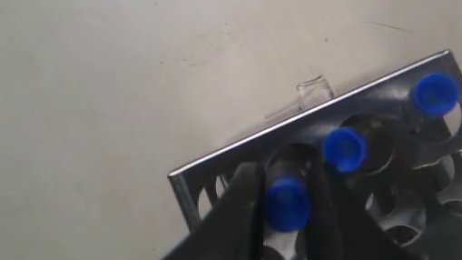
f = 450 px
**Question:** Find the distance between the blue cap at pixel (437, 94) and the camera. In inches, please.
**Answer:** approximately 4.9 inches

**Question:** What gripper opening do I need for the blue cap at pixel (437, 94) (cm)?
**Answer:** approximately 1.2 centimeters

